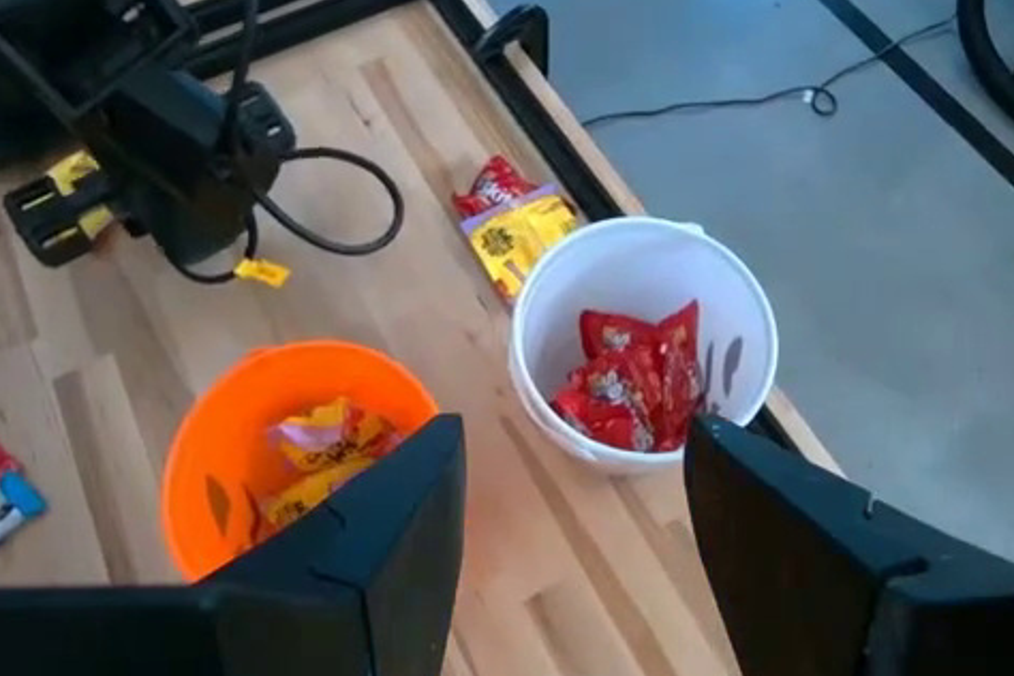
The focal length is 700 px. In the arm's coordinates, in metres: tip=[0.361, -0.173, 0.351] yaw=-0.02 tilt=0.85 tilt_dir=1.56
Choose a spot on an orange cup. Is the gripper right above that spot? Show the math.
Orange cup: pixel (289, 377)
Going straight down, the gripper lands at: (543, 625)
Gap right in the image ≈ -0.144 m
Gap up in the image ≈ 0.122 m
Image right, in the arm's axes = (cos(yaw), sin(yaw)) = (cos(-0.02), sin(-0.02)) = (1.000, -0.020)
Image up, in the arm's axes = (-sin(yaw), cos(yaw)) = (0.020, 1.000)
Move = gap right · image right + gap up · image up = -0.144 · (1.000, -0.020) + 0.122 · (0.020, 1.000) = (-0.142, 0.125) m
Goal = tip + move = (0.361, -0.173) + (-0.142, 0.125) = (0.219, -0.048) m
Distance to move = √((-0.142)² + 0.125²) = 0.189 m
Lined up (within 0.02 m)? 0.189 ≥ 0.02, so no
